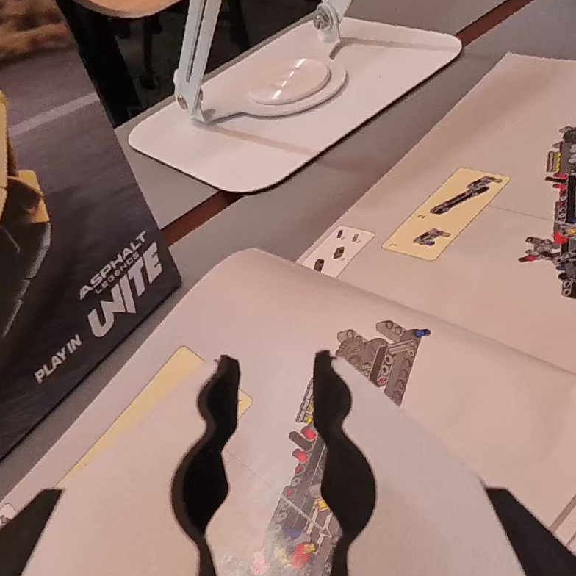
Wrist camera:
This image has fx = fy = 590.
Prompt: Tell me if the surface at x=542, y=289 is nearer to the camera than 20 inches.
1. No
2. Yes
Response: 2

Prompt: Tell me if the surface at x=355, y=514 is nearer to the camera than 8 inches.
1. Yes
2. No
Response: 1

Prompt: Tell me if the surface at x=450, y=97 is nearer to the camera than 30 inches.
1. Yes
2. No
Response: 1

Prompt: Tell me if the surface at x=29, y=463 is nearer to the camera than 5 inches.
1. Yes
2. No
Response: 2

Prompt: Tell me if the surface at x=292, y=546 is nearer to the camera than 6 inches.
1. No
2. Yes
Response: 1

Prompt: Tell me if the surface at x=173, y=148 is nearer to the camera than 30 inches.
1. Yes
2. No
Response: 1

